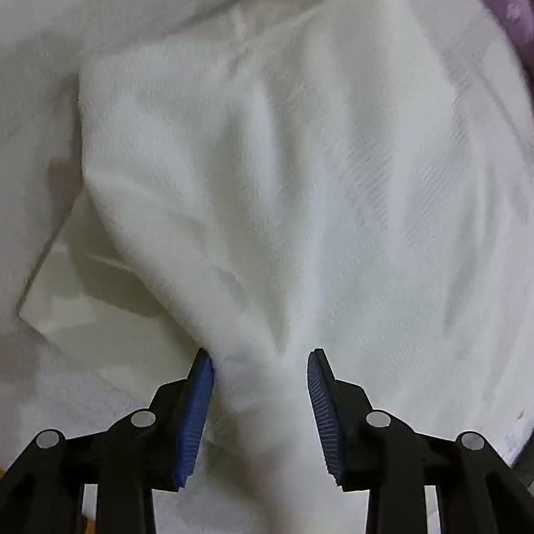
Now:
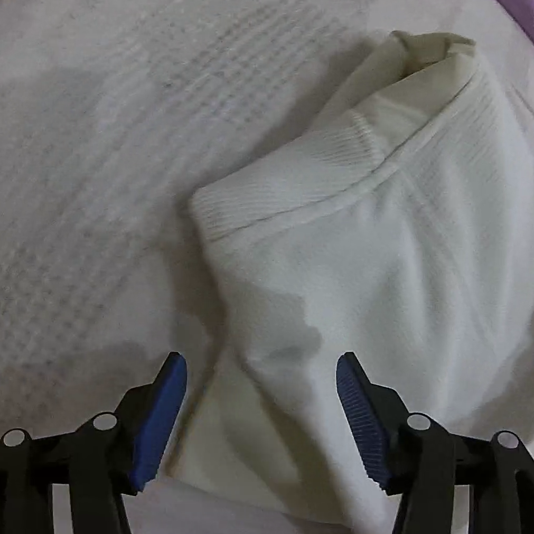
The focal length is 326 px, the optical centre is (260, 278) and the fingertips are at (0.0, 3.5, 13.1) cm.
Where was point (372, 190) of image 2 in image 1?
[230, 60]
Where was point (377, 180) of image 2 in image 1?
[237, 52]
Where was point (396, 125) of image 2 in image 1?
[269, 11]
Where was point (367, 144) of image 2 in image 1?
[234, 25]
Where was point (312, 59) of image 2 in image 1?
out of view
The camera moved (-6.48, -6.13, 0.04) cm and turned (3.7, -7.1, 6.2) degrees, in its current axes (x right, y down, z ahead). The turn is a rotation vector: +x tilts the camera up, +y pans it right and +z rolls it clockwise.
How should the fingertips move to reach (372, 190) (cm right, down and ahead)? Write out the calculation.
In image 1: (230, 60)
Lens distortion: too large to triangulate
Depth by eye ≈ 13.8 cm
Right of the camera ≈ 5.1 cm
Down from the camera ≈ -4.0 cm
From the fingertips = (right, down, depth) − fingertips = (5.1, -4.0, 13.8) − (0.0, 3.5, 13.1) = (5.1, -7.5, 0.7) cm
If I closed now, would that point be between the fingertips? no
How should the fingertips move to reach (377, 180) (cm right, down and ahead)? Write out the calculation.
In image 1: (237, 52)
Lens distortion: too large to triangulate
Depth by eye ≈ 13.7 cm
Right of the camera ≈ 5.3 cm
Down from the camera ≈ -4.4 cm
From the fingertips = (right, down, depth) − fingertips = (5.3, -4.4, 13.7) − (0.0, 3.5, 13.1) = (5.3, -7.9, 0.6) cm
If I closed now, would that point be between the fingertips? no
